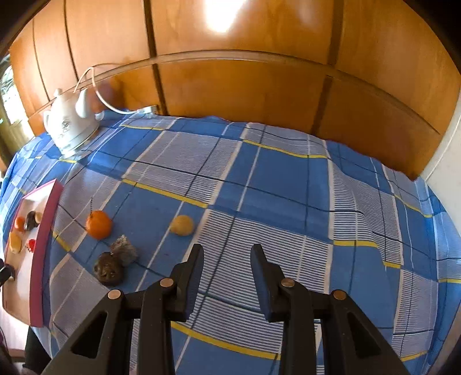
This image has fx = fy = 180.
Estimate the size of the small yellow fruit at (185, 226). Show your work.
Physical size ≈ 2.9 cm
Opposite edges: (171, 221), (193, 229)
Size in the image = √((193 − 171)² + (229 − 221)²) = 23 px
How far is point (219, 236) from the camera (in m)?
0.216
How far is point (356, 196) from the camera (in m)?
0.247
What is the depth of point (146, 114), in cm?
40.8
